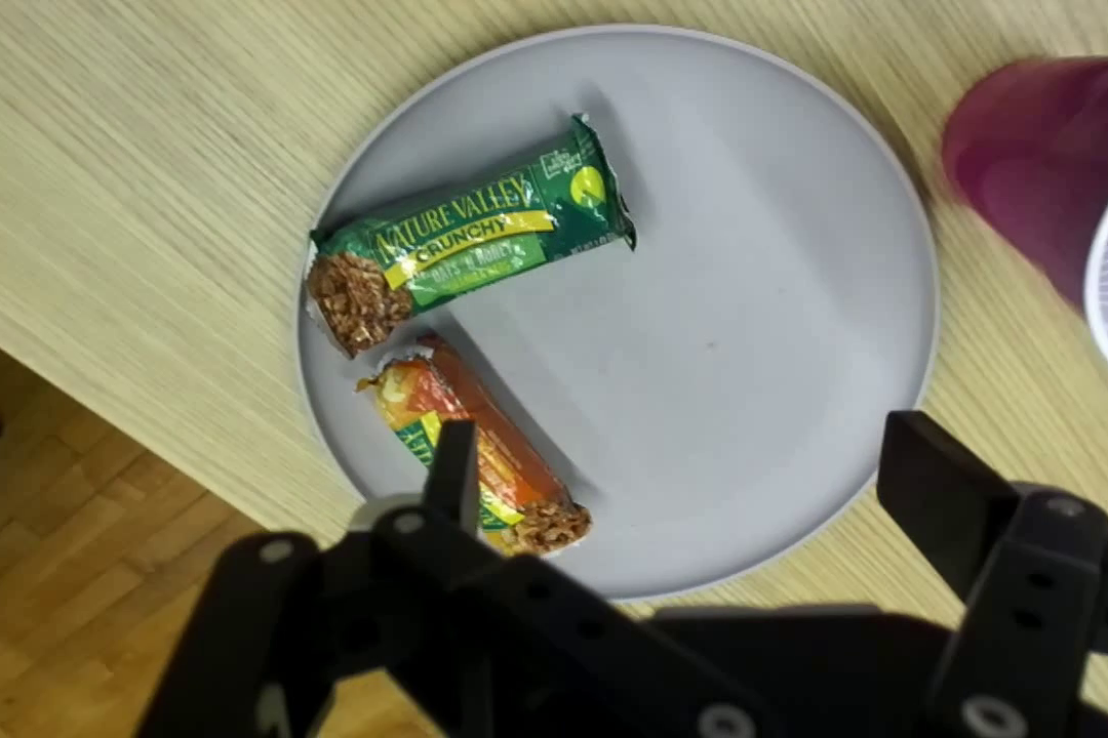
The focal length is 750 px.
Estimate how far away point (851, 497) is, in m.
0.345
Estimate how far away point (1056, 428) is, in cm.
34.0
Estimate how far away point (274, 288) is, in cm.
31.9
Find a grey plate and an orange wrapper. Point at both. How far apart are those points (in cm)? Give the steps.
Grey plate: pixel (699, 365), depth ≈ 32.6 cm
Orange wrapper: pixel (430, 391), depth ≈ 30.1 cm
Difference across the image ≈ 11.3 cm
Depth difference = 32.6 − 30.1 = 2.5 cm
Total distance = √(difference across the image² + depth difference²) = √(11.3² + 2.5²) = 11.6 cm
